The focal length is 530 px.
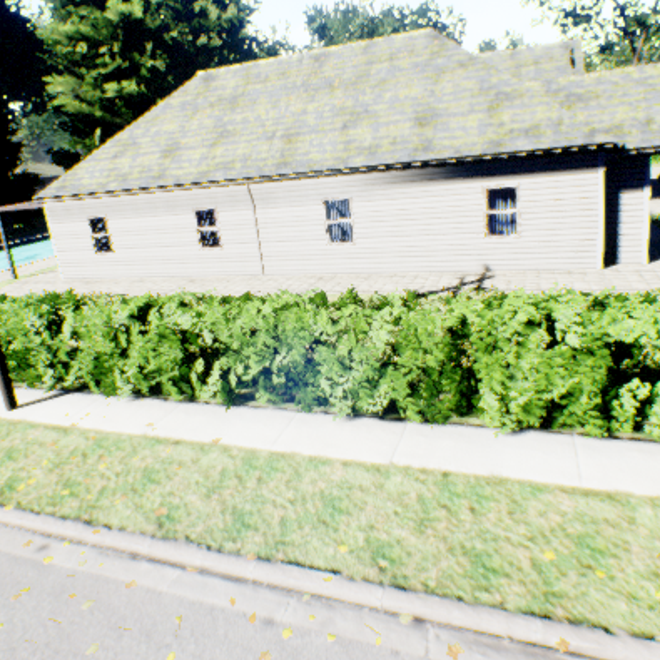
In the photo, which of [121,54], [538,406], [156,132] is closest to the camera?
[538,406]

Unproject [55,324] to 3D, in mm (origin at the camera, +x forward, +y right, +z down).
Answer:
(10104, -5252, -137)

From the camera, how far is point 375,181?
16.3 metres

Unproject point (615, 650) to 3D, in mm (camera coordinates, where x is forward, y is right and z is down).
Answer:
(4528, 2243, 2498)

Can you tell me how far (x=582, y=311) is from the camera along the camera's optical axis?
22.7 ft

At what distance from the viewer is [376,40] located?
19378mm

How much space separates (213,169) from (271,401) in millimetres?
11777

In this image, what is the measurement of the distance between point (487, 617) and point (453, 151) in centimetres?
1301

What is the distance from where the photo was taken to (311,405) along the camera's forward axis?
8.58 m

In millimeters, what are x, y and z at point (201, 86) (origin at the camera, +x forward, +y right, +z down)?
(21616, -5462, -10373)

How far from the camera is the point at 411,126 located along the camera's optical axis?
16283 mm

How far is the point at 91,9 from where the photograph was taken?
4203cm

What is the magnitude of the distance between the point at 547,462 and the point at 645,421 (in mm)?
1900

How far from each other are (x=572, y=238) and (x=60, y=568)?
1425 centimetres

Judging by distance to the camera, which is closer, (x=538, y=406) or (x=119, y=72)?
(x=538, y=406)

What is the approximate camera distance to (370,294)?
15097 mm

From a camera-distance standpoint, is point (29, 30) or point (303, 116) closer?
point (303, 116)

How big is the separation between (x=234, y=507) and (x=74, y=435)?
371 cm

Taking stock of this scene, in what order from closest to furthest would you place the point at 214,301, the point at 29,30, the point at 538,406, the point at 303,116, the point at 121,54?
the point at 538,406 < the point at 214,301 < the point at 303,116 < the point at 121,54 < the point at 29,30

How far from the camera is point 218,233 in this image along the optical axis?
19.2 metres

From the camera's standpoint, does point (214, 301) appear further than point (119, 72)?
No

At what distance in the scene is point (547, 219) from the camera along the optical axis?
1508 centimetres

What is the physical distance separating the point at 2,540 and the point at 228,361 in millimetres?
4333
